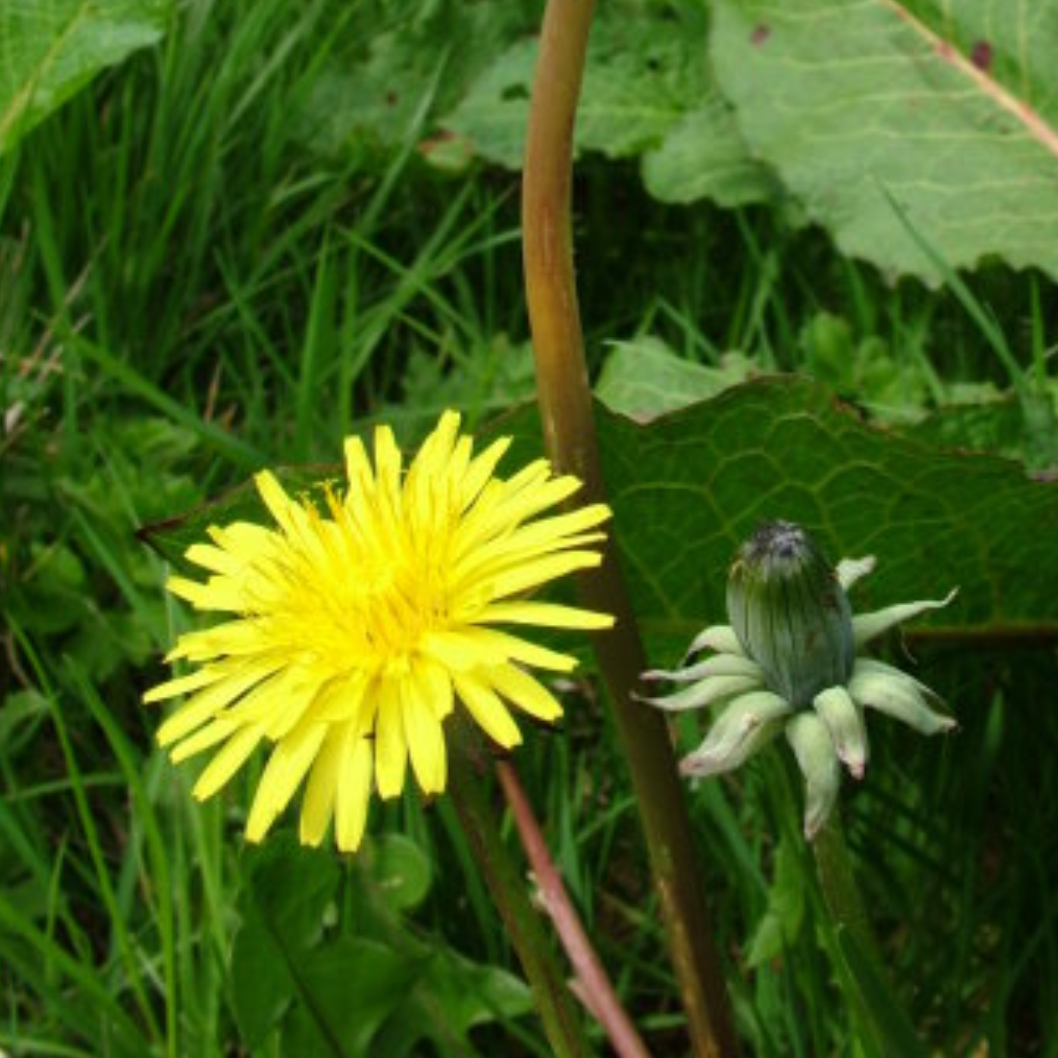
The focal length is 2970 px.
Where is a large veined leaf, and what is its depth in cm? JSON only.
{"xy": [921, 511], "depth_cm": 31.5}
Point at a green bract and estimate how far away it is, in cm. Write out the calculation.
Pixel: (796, 668)
Edge pixels: (768, 524), (818, 831)
Apparent size = √((818 - 768)² + (831 - 524)²) = 311 px
Actual size ≈ 2.8 cm
Depth = focal length × actual size / apparent size = 2970 × 2.8 / 311 = 26.7 cm
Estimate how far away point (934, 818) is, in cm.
34.2
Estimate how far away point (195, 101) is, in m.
0.471
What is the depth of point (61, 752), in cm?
38.1
